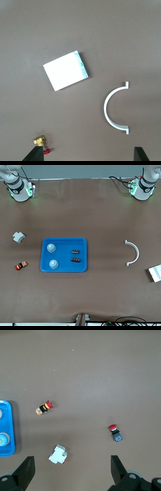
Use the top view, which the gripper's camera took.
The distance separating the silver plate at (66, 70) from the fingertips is 0.412 metres.
